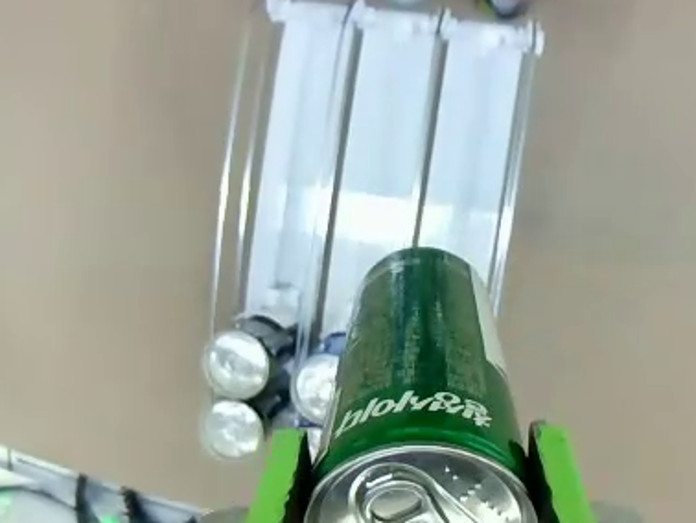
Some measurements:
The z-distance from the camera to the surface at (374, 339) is 16.8 centimeters.
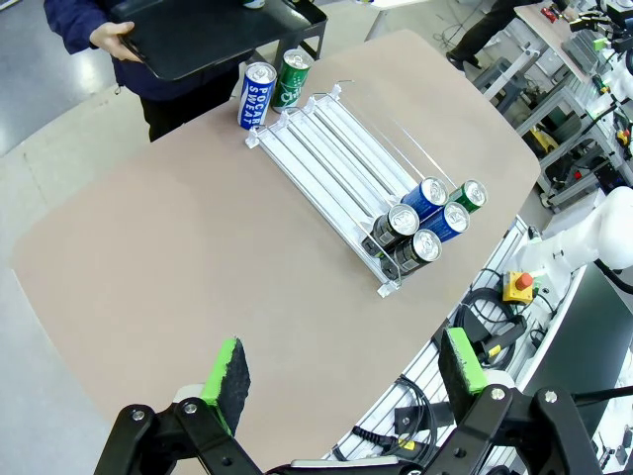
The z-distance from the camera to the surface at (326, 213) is 63.1 centimeters.
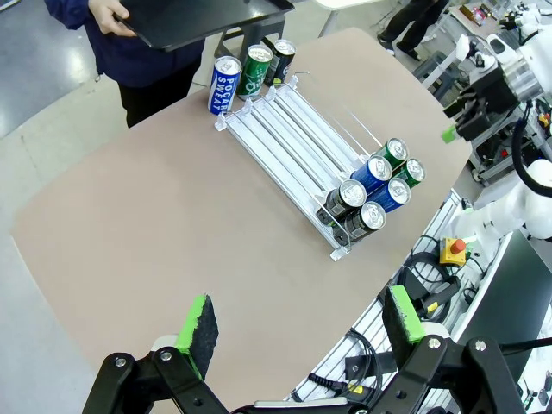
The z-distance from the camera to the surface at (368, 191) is 58.4 centimeters.
